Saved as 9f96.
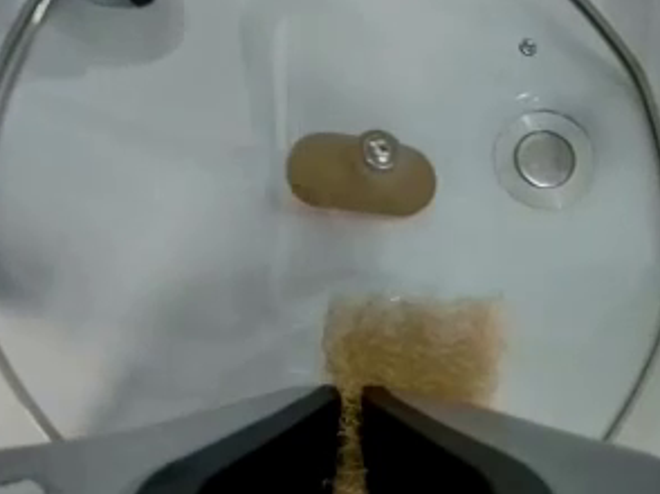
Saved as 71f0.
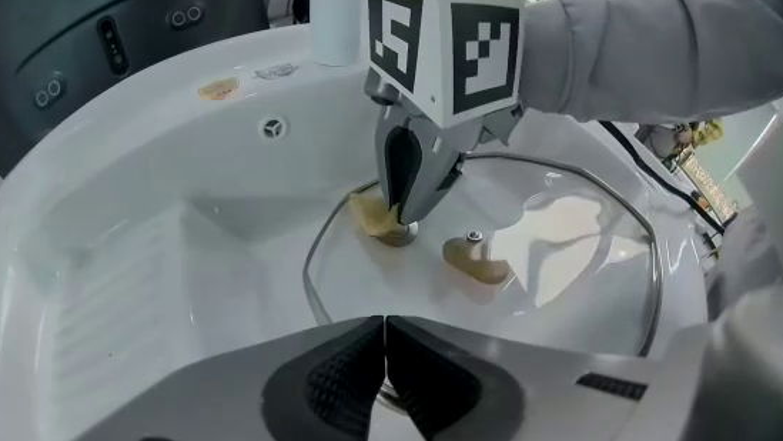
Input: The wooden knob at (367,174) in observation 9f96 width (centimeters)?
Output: 3.6 centimetres
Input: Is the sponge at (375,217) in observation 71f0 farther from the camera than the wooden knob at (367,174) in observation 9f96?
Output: Yes
